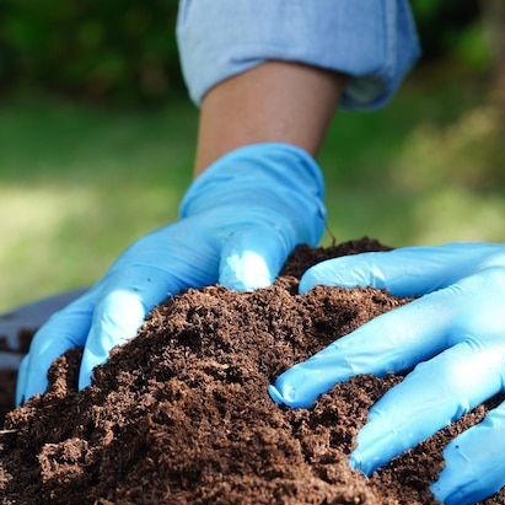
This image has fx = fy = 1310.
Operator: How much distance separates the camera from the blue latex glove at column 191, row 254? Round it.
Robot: roughly 63 cm
